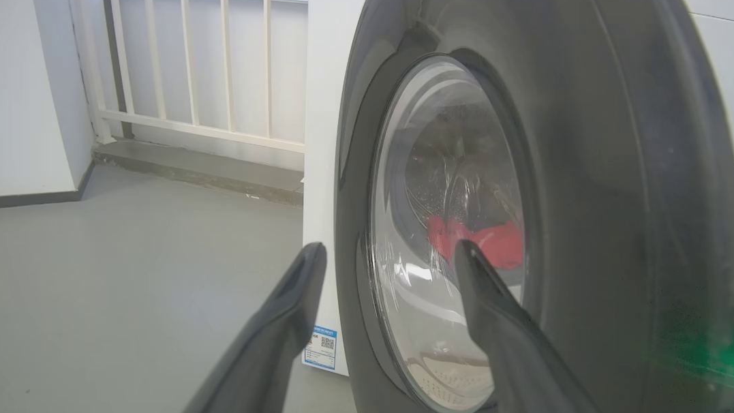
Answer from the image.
Along the camera's viewing axis, the spot at pixel (95, 250) is 1.1 metres out.
From the pale railing seen at (225, 46) to the spot at pixel (52, 60) it is 0.7 metres.
From where the picture was taken, the pale railing seen at (225, 46) is about 1.4 metres away.
distance from the spot at pixel (154, 189) to the spot at pixel (160, 53) is roughly 0.6 metres
From the viewpoint of this photo, the spot at pixel (52, 60) is 1.3 metres away.
Seen from the camera, the spot at pixel (159, 183) lies at a depth of 1.7 metres.
